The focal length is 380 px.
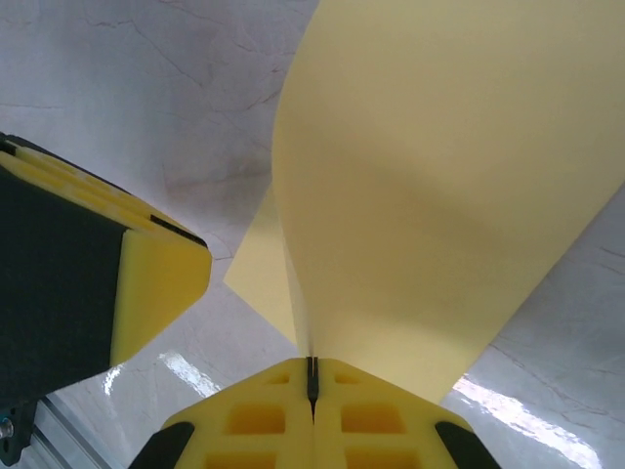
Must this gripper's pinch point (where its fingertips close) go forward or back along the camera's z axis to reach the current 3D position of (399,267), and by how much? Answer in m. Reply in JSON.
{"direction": "forward", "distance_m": 0.042}

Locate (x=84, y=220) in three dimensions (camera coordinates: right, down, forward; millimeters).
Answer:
(-50, -3, 85)

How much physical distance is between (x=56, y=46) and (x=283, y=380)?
243mm

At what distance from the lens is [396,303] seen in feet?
0.447

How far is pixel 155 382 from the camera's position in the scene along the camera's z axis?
0.670 feet

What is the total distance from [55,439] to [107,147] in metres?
0.205

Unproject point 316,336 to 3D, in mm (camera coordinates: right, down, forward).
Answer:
(4, 40, 153)

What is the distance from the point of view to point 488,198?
119 millimetres

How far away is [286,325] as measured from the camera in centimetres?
16.0

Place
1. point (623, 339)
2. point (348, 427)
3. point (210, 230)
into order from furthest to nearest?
point (210, 230), point (623, 339), point (348, 427)

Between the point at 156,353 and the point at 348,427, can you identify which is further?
the point at 156,353

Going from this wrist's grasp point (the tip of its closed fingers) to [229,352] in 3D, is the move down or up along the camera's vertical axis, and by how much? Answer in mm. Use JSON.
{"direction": "down", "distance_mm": 19}

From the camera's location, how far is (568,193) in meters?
0.109

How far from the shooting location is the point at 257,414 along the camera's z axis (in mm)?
70

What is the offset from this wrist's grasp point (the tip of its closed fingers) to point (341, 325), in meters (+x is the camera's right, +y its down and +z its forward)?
(0.011, -0.001, 0.054)

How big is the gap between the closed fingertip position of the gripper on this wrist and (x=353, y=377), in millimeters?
17

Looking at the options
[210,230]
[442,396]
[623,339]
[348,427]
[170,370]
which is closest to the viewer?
[348,427]

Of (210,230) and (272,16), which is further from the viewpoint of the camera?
(210,230)

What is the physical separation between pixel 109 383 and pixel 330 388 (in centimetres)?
20.0

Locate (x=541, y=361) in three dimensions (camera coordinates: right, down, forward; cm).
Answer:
(7.1, 3.8, 11.6)

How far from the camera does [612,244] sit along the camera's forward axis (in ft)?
0.345

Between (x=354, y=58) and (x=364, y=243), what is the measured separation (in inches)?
2.61

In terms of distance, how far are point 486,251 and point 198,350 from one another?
5.41 inches

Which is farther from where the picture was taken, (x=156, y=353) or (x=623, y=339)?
(x=156, y=353)

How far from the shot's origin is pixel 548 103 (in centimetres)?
10.9

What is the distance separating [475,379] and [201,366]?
124 mm

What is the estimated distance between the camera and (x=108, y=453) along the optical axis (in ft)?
0.758
